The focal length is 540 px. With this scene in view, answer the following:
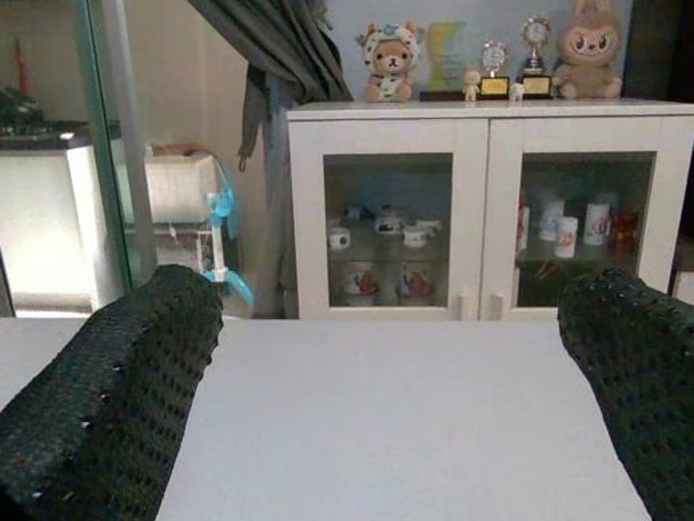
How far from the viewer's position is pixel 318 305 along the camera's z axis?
102.0 cm

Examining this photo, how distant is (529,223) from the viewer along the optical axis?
1.00 metres

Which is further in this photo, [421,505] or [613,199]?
[613,199]

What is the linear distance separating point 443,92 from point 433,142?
0.794 feet

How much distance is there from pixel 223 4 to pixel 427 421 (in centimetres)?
101.4

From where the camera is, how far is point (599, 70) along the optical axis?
1.05m

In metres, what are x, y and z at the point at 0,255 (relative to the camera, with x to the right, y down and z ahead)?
(-0.860, -0.012, 1.362)

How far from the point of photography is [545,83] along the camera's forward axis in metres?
1.06

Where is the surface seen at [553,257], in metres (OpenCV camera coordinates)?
(0.384, -0.006, 1.009)

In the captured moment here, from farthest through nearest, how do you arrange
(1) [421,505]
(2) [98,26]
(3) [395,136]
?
(2) [98,26]
(3) [395,136]
(1) [421,505]

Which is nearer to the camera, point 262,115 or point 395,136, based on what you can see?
point 395,136

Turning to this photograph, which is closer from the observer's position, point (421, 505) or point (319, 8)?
point (421, 505)

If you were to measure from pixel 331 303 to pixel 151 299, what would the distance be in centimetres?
96.2

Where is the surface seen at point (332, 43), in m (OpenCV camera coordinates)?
(-0.030, -0.458, 1.132)

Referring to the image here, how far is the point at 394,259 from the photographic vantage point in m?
1.03

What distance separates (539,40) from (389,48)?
0.30m

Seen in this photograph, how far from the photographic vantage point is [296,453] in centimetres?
35.1

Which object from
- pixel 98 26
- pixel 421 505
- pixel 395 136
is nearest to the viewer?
pixel 421 505

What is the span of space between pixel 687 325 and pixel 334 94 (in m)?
1.16

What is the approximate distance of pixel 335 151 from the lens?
0.94 metres

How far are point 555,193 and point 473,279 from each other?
21.4cm

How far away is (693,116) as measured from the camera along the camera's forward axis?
0.87 metres

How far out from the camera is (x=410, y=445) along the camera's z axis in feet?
1.16
